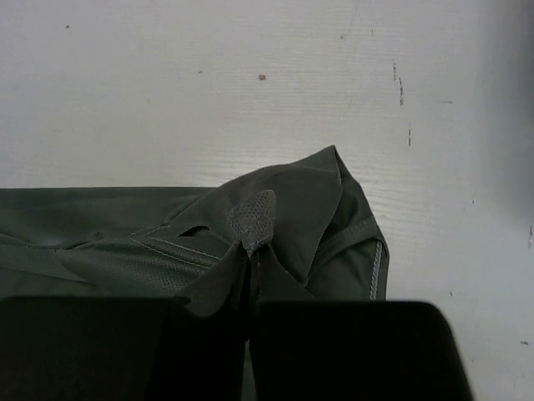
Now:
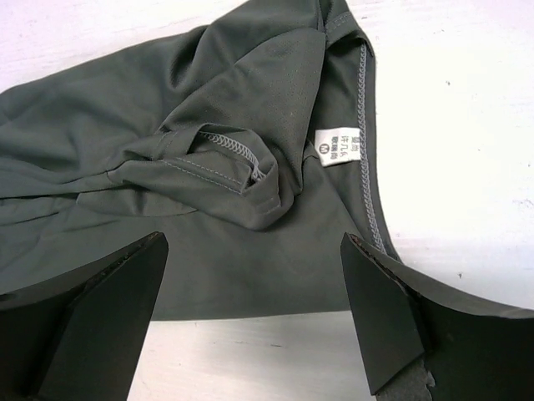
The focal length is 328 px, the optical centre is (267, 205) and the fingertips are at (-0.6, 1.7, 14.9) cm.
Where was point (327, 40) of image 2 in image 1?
[349, 239]
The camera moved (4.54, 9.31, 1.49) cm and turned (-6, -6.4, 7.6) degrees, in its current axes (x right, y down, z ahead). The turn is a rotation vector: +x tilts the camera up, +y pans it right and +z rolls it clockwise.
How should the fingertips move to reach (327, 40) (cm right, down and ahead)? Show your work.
In image 1: (349, 239)
Lens distortion: small
Corrected for the turn = (349, 239) rotated by (6, 6.4, -7.6) degrees = (390, 191)
Disparity in y = 191 - 40 = 151 px
Pixels from centre = 191 - 205 = -14 px
Depth = (focal length * move down - pixels from centre * move ahead) / disparity = (328 * 9.31 - (-14) * 1.49) / 151 = (3053.68 - (-20.86)) / 151 = 3074.54 / 151 = 20.4 cm
Right of the camera = (x - centre x) * depth / focal length = (327 - 267) * 20.4 / 328 = 3.7 cm
Down from the camera = (y - centre y) * depth / focal length = (40 - 205) * 20.4 / 328 = -10.3 cm
From the fingertips = (right, down, depth) - fingertips = (3.7, -10.3, 20.4) - (-0.6, 1.7, 14.9) = (4.3, -12.0, 5.5) cm
Between the fingers? no
